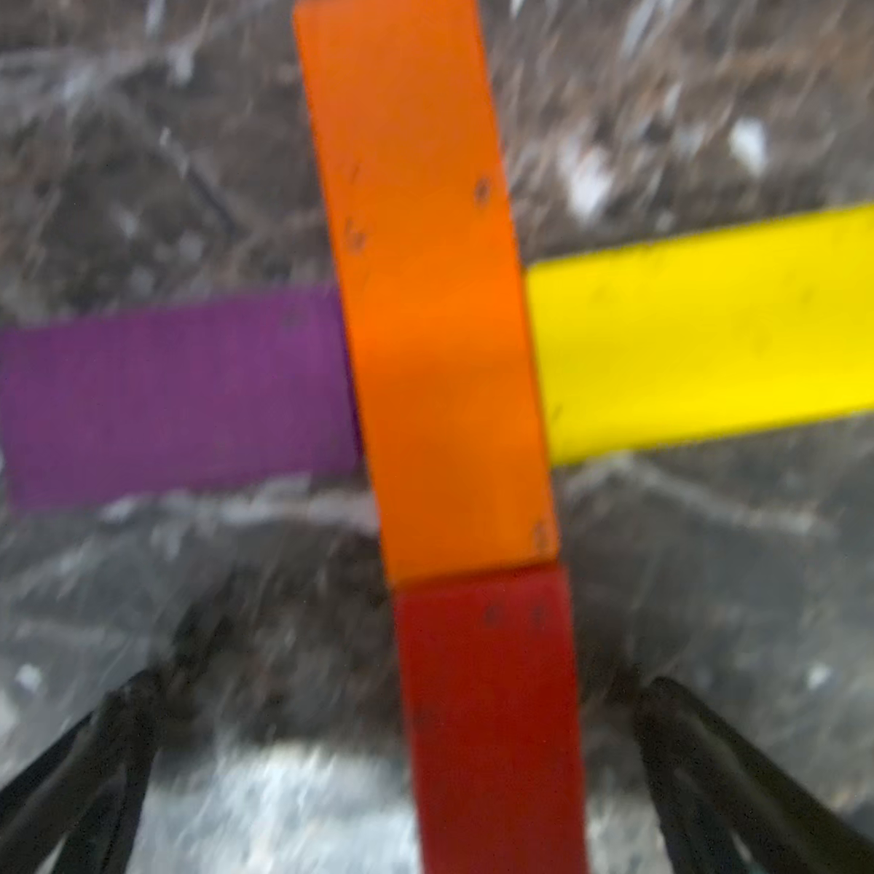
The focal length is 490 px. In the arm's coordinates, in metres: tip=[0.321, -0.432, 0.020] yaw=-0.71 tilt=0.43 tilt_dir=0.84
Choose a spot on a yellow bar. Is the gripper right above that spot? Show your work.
Yellow bar: at (722, 326)
Where the gripper would land: (388, 696)
Error right in the picture: about 0.053 m
Error up in the picture: about 0.065 m
Picture right, in the arm's axes = (cos(yaw), sin(yaw)) = (cos(-0.71), sin(-0.71)) = (0.758, -0.652)
Picture up, in the arm's axes = (-sin(yaw), cos(yaw)) = (0.652, 0.758)
Move = error right * picture right + error up * picture up = 0.053 * (0.758, -0.652) + 0.065 * (0.652, 0.758) = (0.083, 0.015) m
New position = tip + move = (0.321, -0.432) + (0.083, 0.015) = (0.404, -0.417) m
Length of the move = sqrt(0.083^2 + 0.015^2) = 0.084 m
Lined up (within 0.02 m)? 0.084 >= 0.02, so no
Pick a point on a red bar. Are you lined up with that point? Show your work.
Red bar: at (488, 717)
Where the gripper would land: (388, 696)
Error right in the picture: about 0.017 m
Error up in the picture: about 0.004 m
Picture right, in the arm's axes = (cos(yaw), sin(yaw)) = (cos(-0.71), sin(-0.71)) = (0.758, -0.652)
Picture up, in the arm's axes = (-sin(yaw), cos(yaw)) = (0.652, 0.758)
Move = error right * picture right + error up * picture up = 0.017 * (0.758, -0.652) + 0.004 * (0.652, 0.758) = (0.015, -0.008) m
New position = tip + move = (0.321, -0.432) + (0.015, -0.008) = (0.336, -0.440) m
Length of the move = sqrt(0.015^2 + (-0.008)^2) = 0.017 m
Lined up (within 0.02 m)? 0.017 < 0.02, so yes
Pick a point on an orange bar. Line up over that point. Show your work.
Orange bar: at (426, 304)
Where the gripper would land: (388, 696)
Error right in the picture: about 0.006 m
Error up in the picture: about 0.068 m
Picture right, in the arm's axes = (cos(yaw), sin(yaw)) = (cos(-0.71), sin(-0.71)) = (0.758, -0.652)
Picture up, in the arm's axes = (-sin(yaw), cos(yaw)) = (0.652, 0.758)
Move = error right * picture right + error up * picture up = 0.006 * (0.758, -0.652) + 0.068 * (0.652, 0.758) = (0.049, 0.048) m
New position = tip + move = (0.321, -0.432) + (0.049, 0.048) = (0.370, -0.384) m
Length of the move = sqrt(0.049^2 + 0.048^2) = 0.069 m
Lined up to begin with (within 0.02 m)? 0.069 >= 0.02, so no
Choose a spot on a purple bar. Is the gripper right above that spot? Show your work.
Purple bar: at (170, 392)
Where the gripper would land: (388, 696)
Error right in the picture: about -0.036 m
Error up in the picture: about 0.055 m
Picture right, in the arm's axes = (cos(yaw), sin(yaw)) = (cos(-0.71), sin(-0.71)) = (0.758, -0.652)
Picture up, in the arm's axes = (-sin(yaw), cos(yaw)) = (0.652, 0.758)
Move = error right * picture right + error up * picture up = -0.036 * (0.758, -0.652) + 0.055 * (0.652, 0.758) = (0.009, 0.065) m
New position = tip + move = (0.321, -0.432) + (0.009, 0.065) = (0.330, -0.367) m
Length of the move = sqrt(0.009^2 + 0.065^2) = 0.066 m
Lined up (within 0.02 m)? 0.066 >= 0.02, so no
